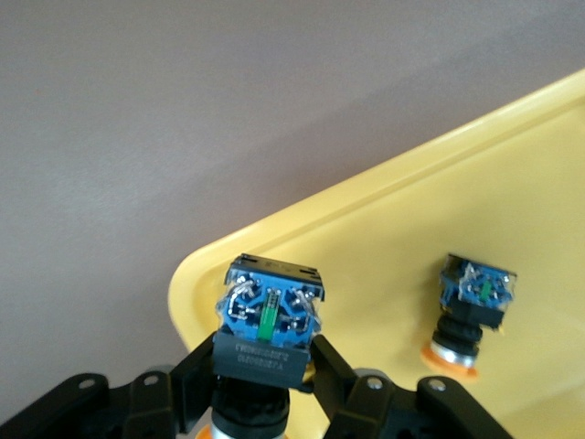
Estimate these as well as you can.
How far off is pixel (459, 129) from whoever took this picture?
204 millimeters.
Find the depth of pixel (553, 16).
224 millimeters.
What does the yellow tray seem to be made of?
Smooth plastic
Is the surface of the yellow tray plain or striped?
Plain
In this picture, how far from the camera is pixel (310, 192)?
236 millimeters.
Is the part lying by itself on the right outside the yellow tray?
No, it is lying inside the yellow tray.
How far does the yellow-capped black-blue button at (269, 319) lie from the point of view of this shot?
125 millimeters.
